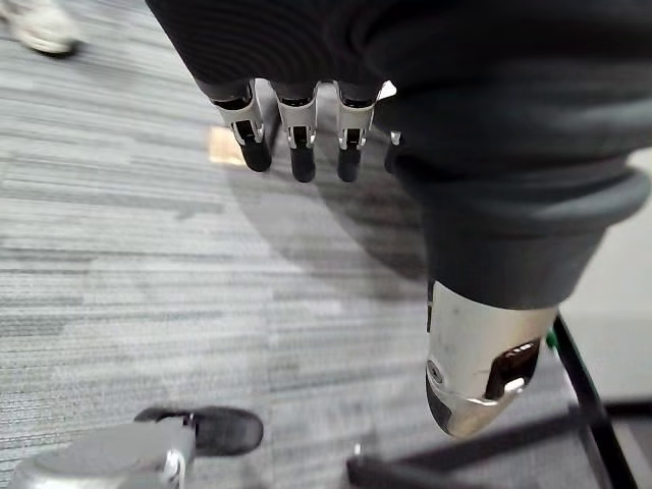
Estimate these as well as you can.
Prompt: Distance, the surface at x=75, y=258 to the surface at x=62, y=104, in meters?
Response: 0.360 meters

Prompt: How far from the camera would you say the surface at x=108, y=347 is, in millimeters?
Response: 485 millimeters

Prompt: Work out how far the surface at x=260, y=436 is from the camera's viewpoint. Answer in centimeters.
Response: 49.6 centimeters

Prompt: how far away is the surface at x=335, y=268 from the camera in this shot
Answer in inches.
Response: 26.2 inches

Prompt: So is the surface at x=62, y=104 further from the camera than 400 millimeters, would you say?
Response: yes

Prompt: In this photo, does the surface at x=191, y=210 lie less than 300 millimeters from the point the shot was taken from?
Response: no

